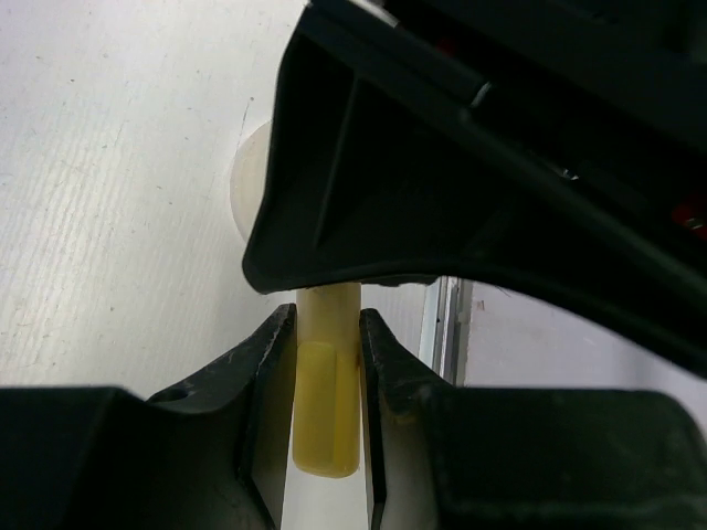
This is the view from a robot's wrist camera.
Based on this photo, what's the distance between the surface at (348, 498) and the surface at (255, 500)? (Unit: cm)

21.1 centimeters.

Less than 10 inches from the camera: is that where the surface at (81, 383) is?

Yes.

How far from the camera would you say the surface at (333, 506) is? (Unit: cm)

25.9 centimeters.

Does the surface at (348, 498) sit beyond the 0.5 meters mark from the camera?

No.

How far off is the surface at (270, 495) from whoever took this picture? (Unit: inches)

3.7 inches.

